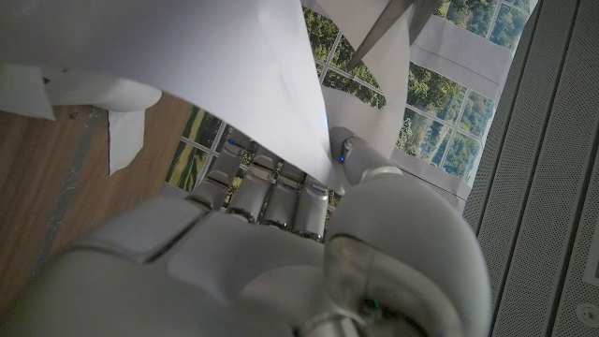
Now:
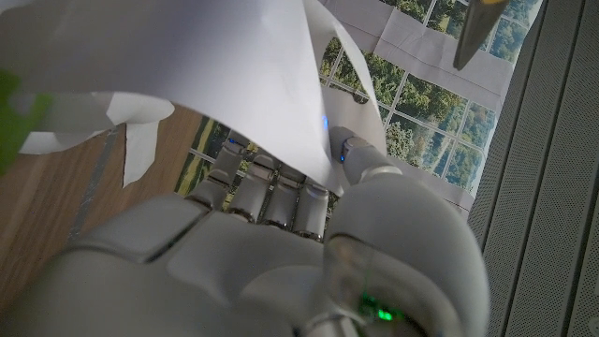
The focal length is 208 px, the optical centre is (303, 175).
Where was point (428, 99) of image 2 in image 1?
[427, 87]
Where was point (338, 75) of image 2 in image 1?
[335, 61]
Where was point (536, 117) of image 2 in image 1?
[531, 109]
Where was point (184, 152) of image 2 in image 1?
[175, 140]
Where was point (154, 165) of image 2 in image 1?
[143, 152]
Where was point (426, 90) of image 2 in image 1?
[425, 77]
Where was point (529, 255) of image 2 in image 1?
[520, 244]
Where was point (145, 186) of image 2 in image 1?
[133, 175]
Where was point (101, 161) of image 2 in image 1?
[82, 145]
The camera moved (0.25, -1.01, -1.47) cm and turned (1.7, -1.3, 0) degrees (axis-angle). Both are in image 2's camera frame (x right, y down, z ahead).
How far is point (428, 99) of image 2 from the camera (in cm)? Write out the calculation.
Same point in image 1: (427, 87)
Lens distortion: small, but non-square pixels can throw off triangulation
Depth by eye ≈ 60.6 cm
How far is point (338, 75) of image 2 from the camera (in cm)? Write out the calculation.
Same point in image 1: (335, 61)
Lens distortion: small, but non-square pixels can throw off triangulation
Depth by eye ≈ 60.5 cm
